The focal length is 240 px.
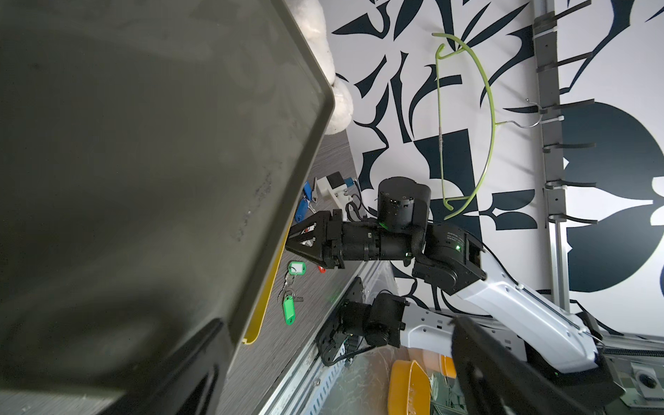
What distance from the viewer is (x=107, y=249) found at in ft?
0.264

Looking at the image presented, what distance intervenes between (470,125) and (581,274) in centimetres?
42.4

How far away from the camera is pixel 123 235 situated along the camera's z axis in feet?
0.275

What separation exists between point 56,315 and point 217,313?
51 millimetres

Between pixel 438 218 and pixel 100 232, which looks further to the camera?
pixel 438 218

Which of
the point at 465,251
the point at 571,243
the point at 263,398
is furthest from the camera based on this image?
the point at 571,243

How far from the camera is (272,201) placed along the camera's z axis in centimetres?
14.2

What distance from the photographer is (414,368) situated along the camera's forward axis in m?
0.779

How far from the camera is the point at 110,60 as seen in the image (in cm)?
8.3

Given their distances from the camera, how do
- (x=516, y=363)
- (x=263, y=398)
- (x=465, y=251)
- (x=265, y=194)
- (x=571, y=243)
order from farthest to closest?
1. (x=571, y=243)
2. (x=263, y=398)
3. (x=465, y=251)
4. (x=265, y=194)
5. (x=516, y=363)

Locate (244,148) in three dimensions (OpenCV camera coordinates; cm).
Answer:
(-4.7, -3.0, 12.7)

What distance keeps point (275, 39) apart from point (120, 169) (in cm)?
11.6

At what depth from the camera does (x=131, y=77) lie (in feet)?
0.287

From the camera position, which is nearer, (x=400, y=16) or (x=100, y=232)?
(x=100, y=232)

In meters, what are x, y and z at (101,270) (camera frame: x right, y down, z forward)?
(-0.075, 0.019, 0.079)

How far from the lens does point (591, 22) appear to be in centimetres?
41.1

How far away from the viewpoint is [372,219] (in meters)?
0.361

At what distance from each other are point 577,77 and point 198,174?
682mm

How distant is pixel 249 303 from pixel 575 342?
417mm

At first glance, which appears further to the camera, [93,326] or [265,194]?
[265,194]

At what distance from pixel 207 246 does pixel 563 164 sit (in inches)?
27.01

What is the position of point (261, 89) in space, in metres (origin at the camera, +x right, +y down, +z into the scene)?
(-0.042, -0.066, 0.139)

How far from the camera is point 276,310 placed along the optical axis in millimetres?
407
